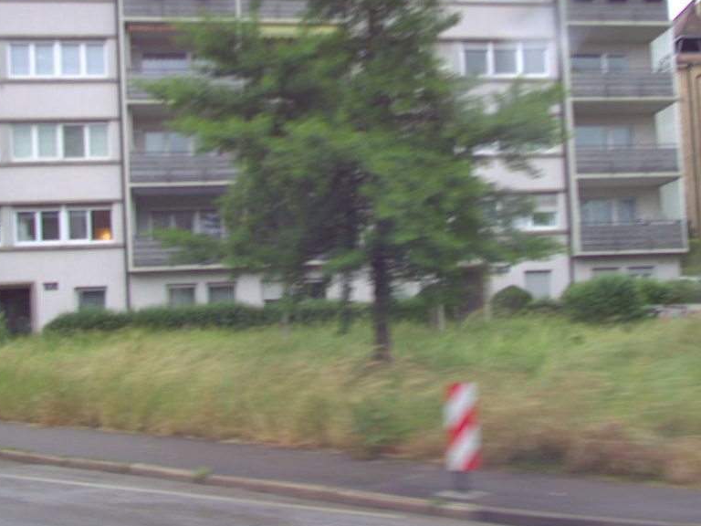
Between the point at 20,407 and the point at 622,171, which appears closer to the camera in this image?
the point at 20,407

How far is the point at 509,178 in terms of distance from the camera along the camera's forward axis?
1526 centimetres

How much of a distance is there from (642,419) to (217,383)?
5482 mm

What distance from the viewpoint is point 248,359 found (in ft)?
45.1

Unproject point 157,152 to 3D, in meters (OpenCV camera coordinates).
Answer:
(-6.88, -3.80, 32.47)

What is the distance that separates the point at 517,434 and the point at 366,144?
547 cm

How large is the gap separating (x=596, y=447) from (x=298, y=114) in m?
6.81

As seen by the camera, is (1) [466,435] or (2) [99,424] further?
(2) [99,424]

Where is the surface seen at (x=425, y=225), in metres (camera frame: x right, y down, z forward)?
(1.18, -0.57, 14.44)

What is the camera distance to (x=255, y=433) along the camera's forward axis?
9.97m

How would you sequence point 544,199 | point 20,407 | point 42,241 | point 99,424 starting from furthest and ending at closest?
point 42,241 → point 544,199 → point 20,407 → point 99,424

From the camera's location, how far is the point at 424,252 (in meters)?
14.2

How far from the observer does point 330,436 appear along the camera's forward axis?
978cm

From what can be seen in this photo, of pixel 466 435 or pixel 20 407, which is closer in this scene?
pixel 466 435

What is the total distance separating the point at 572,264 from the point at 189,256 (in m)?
14.0

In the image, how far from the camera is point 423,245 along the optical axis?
44.2ft

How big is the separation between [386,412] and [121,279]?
2280 cm

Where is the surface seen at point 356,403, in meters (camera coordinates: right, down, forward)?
(0.06, 1.60, 10.56)

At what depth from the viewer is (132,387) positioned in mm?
12868

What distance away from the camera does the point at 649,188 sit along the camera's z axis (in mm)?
36190

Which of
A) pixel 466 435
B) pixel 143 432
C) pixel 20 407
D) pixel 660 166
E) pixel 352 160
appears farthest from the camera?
pixel 660 166

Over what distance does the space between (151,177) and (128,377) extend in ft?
64.0

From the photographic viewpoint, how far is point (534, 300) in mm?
32106
